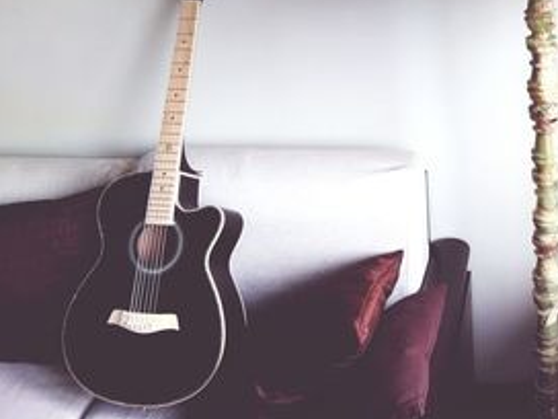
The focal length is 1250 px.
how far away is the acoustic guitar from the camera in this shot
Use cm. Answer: about 273 centimetres
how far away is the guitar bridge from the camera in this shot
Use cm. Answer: about 271 centimetres
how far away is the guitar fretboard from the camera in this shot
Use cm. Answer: about 282 centimetres
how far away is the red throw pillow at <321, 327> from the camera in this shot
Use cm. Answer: about 254 centimetres
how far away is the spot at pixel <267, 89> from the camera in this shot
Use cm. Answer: about 303 centimetres
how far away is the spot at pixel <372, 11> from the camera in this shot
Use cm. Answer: about 292 centimetres
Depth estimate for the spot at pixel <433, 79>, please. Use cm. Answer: about 297 centimetres
